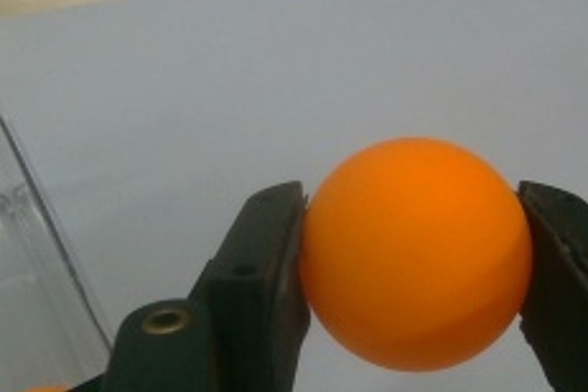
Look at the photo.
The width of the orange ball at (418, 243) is 1.4 inches.
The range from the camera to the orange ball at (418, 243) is 2.8 inches.
